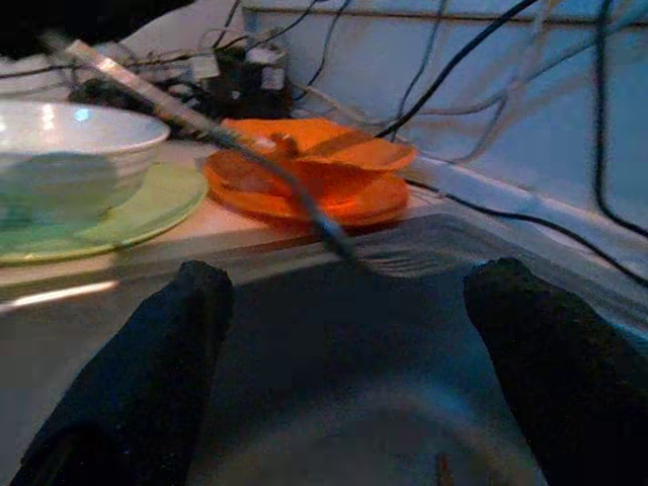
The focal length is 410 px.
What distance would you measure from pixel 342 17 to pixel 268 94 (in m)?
0.174

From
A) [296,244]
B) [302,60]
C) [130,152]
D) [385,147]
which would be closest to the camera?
[130,152]

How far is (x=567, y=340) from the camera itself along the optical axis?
0.070 m

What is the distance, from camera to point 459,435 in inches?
14.94

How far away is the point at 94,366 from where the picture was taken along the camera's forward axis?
0.063 meters

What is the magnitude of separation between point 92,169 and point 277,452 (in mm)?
263

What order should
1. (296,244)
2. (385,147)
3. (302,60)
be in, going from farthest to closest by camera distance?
(302,60), (385,147), (296,244)

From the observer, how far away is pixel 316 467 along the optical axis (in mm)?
347

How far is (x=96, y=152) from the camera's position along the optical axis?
25.6 cm

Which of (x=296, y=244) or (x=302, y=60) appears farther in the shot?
(x=302, y=60)

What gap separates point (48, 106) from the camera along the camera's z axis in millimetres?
349

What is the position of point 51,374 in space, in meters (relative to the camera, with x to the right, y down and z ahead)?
(-0.124, 0.061, 0.187)

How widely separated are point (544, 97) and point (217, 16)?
0.655m

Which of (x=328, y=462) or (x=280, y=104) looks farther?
(x=280, y=104)

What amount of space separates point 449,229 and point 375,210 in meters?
0.075

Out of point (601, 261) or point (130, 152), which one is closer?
point (130, 152)

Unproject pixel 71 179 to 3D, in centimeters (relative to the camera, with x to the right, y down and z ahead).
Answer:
(-16.2, -4.0, 26.2)

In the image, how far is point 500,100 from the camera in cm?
41.8

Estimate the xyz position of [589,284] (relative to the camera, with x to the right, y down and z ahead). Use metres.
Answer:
(0.218, 0.035, 0.328)

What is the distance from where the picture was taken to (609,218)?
0.311m

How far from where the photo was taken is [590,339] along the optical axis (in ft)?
0.220

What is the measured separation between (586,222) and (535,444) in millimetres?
368

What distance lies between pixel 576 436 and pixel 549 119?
397 mm
